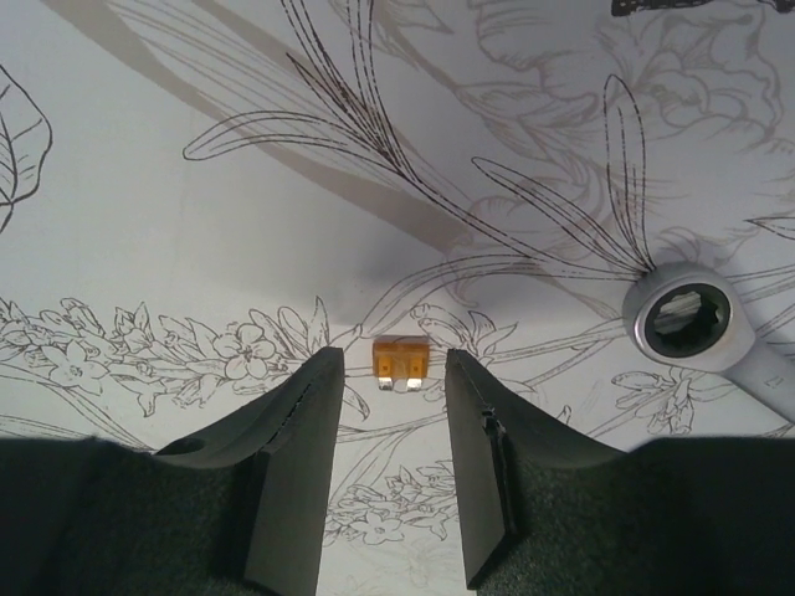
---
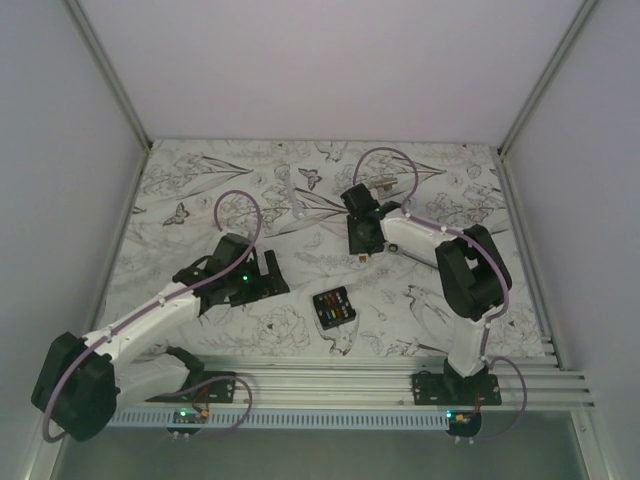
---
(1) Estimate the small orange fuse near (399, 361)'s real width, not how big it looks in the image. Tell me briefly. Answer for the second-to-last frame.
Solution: Approximately 1.9 cm.
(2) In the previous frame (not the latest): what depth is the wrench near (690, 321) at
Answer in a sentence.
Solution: The wrench near (690, 321) sits about 15.9 cm away.
